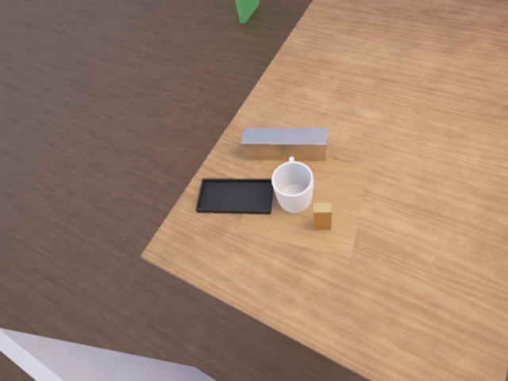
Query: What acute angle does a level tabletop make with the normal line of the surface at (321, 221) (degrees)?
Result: 0
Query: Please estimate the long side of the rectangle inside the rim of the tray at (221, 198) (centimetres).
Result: 17.0
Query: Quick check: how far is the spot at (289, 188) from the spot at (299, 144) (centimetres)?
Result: 10.6
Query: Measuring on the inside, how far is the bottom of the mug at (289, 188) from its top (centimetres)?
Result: 8.3
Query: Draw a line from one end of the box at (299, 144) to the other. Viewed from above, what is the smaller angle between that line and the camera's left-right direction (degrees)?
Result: 8
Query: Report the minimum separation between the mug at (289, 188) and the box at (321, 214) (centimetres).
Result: 3.1
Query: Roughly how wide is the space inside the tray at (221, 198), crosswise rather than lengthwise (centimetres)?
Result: 7.9
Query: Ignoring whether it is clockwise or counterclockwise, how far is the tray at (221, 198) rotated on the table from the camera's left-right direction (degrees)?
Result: 6
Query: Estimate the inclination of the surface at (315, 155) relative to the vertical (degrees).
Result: 0
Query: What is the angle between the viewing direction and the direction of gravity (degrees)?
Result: 32
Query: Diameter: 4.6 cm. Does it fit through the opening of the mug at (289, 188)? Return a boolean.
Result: true
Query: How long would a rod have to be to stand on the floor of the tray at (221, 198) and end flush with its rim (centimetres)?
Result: 1.0
